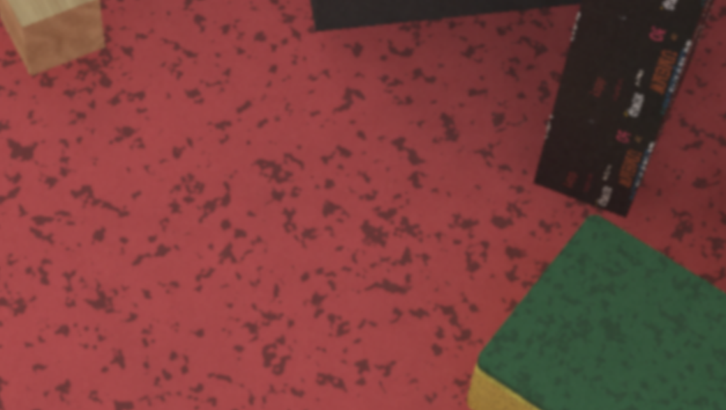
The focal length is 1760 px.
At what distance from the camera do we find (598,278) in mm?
616

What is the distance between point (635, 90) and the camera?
23.96 inches

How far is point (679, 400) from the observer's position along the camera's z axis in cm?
59.4

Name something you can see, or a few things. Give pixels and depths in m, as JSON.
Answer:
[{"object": "cube", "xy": [48, 7], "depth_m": 0.670}, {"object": "sponge", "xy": [672, 400], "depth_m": 0.593}]

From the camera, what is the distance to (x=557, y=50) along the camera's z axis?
2.339 ft

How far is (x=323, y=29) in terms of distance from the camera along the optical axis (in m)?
0.710

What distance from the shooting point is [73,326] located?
636mm

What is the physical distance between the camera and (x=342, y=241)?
26.04 inches
